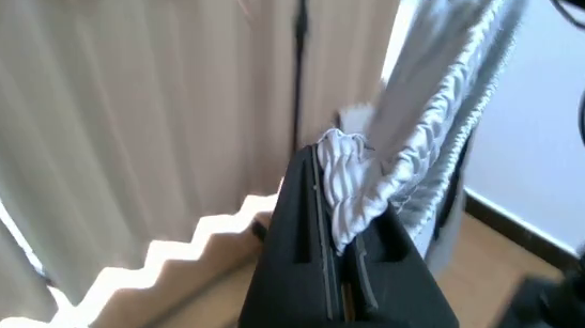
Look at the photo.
what's the real distance the spot at pixel (486,150) to the spot at pixel (257,137)
No need to be exact. Answer: Approximately 0.9 m.
Looking at this photo, is the spot at pixel (378,35) or the spot at pixel (209,286) farther from where the picture was taken? Answer: The spot at pixel (378,35).
I want to know how far the spot at pixel (536,91) is from the camera. No need to be exact. Answer: Approximately 1.1 m.
What distance separates the spot at pixel (549,238) from the camera? No need to be exact. Answer: Approximately 1.3 m.
From the camera's point of view, is the spot at pixel (486,150) or the spot at pixel (257,137) farther away? Answer: The spot at pixel (486,150).
Give the depth of the spot at pixel (383,13) relative to the camera. No need to be exact. Answer: Approximately 1.3 m.
Checking: how far is the spot at pixel (209,286) from the spot at pixel (549,238)? No need to be exact. Answer: Approximately 1.2 m.
